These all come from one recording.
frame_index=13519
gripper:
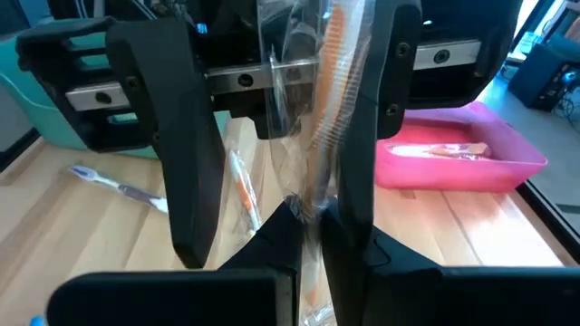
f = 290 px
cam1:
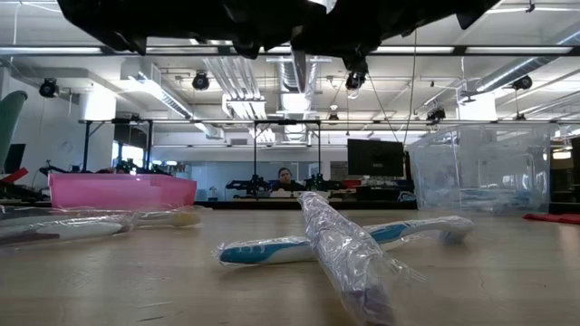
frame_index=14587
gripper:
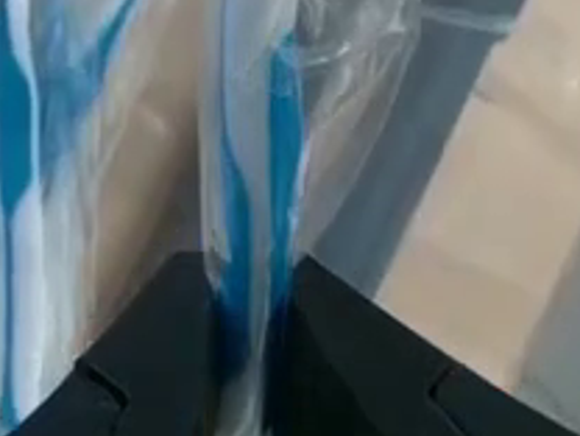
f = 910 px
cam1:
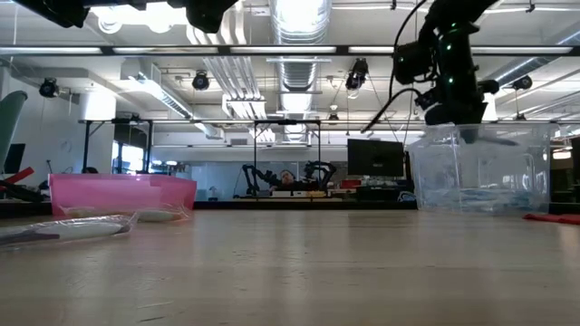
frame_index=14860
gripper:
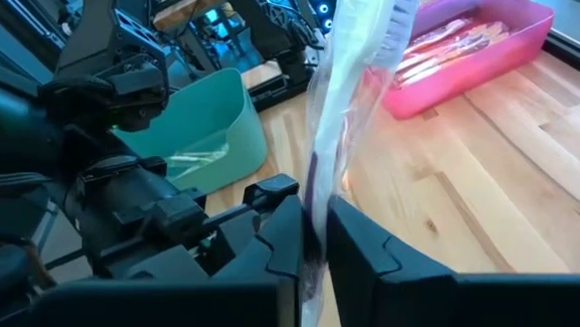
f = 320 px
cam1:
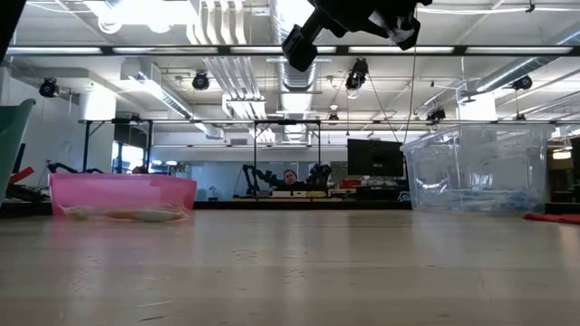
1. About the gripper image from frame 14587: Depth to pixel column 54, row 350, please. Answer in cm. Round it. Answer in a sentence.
It's 21 cm away.
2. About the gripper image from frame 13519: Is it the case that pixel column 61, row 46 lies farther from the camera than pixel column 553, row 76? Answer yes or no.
No
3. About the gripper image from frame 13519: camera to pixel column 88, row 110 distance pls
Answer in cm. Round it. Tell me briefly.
13 cm.
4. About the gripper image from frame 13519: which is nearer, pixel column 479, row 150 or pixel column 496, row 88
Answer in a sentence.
Pixel column 479, row 150 is the nearer one.
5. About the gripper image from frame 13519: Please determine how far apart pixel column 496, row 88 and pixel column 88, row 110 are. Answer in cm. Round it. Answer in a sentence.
It's about 376 cm.
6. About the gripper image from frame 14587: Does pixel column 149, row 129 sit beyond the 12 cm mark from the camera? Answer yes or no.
Yes
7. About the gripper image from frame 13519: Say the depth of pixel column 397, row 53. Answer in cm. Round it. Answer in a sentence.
The depth is 10 cm.
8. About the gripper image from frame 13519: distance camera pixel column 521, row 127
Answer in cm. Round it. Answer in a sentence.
The camera is 244 cm from pixel column 521, row 127.
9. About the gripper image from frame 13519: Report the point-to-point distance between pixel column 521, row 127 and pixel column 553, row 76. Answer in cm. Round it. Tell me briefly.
roughly 62 cm
